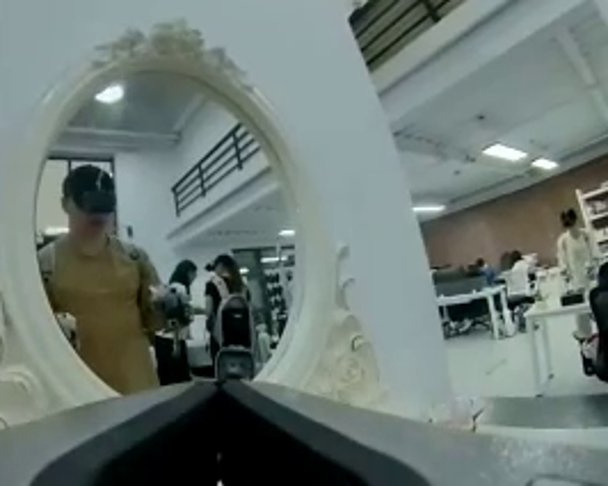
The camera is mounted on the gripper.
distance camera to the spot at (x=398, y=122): 3227 mm.
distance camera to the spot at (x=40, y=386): 314 mm.
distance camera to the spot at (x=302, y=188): 676 mm.
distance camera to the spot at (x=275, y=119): 650 mm.
